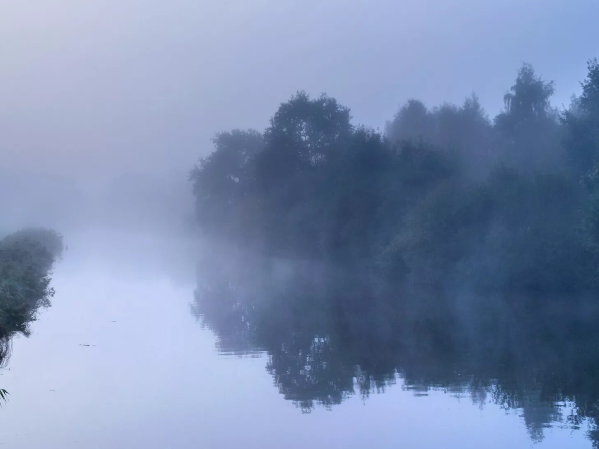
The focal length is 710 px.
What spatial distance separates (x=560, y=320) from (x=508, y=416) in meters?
11.3

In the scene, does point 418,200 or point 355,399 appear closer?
point 355,399

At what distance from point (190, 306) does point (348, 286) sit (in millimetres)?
8784

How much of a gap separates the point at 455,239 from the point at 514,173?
4003mm

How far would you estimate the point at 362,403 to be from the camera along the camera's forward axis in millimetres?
13869

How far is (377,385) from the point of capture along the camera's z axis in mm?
15307

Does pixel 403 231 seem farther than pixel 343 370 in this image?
Yes

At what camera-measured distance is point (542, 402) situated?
556 inches

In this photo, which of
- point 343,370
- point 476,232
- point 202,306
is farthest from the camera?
point 476,232

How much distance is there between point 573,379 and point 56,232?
209 feet

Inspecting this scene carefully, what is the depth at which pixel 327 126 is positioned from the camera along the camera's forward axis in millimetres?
56031

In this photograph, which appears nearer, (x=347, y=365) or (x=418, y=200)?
(x=347, y=365)

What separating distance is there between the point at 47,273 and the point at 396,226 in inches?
780

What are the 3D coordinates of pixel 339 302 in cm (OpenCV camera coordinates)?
(147, 303, 2882)

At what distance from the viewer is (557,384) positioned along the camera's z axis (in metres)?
15.5

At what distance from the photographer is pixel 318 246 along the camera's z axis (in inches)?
1909

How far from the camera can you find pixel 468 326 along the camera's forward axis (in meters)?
22.9

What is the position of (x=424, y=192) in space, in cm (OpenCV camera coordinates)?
(672, -187, 4059)

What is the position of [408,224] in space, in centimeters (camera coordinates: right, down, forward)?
(542, -7, 3782)

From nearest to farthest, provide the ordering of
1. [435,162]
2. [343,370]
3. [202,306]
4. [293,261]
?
[343,370], [202,306], [435,162], [293,261]

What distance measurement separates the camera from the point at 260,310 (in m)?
27.1

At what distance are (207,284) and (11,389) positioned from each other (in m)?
22.7

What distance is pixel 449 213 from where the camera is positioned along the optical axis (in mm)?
35323
